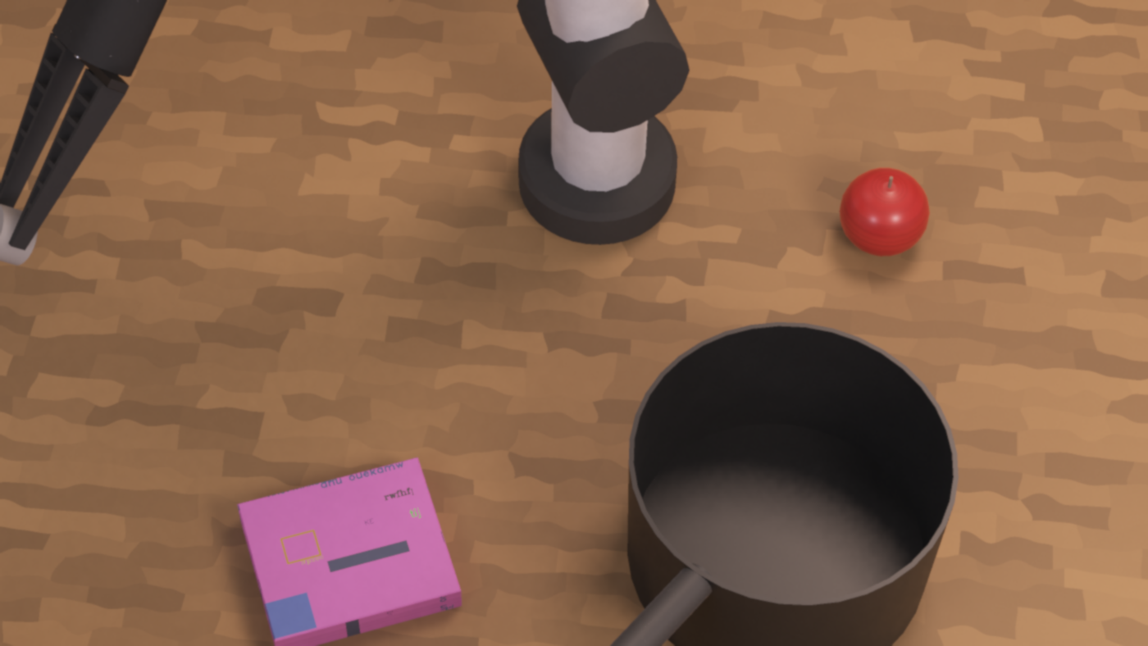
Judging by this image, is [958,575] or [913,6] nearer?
[958,575]

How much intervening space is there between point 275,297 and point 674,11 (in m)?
0.39

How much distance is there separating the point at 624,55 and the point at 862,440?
11.73 inches

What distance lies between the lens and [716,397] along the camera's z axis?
155.8 centimetres

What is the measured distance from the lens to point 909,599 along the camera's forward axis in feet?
4.81

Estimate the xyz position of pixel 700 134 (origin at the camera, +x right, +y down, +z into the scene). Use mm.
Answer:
(92, -137, 1743)

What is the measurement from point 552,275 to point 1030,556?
0.38m

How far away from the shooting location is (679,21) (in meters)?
1.80

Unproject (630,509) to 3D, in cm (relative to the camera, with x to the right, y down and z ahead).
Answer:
(3.5, 11.5, 147.4)

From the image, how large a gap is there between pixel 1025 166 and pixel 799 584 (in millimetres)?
388

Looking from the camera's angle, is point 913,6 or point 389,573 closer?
point 389,573

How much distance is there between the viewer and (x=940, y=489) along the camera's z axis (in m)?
1.49

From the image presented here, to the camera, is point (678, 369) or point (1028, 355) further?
point (1028, 355)

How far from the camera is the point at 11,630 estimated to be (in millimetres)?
1509

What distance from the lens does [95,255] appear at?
167.4 centimetres

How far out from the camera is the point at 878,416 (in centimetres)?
154.6

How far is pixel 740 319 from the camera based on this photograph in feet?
5.42
